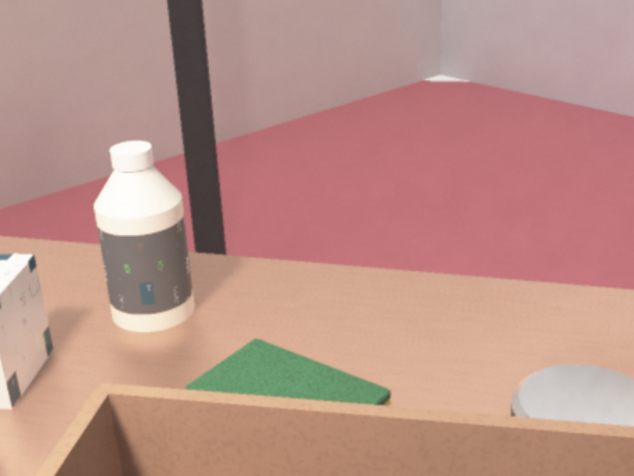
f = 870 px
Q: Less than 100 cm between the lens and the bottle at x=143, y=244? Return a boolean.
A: true
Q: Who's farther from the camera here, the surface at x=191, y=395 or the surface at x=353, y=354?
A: the surface at x=353, y=354
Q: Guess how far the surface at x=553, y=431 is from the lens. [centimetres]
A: 42.0 cm
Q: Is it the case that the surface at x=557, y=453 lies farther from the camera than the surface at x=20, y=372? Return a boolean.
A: false
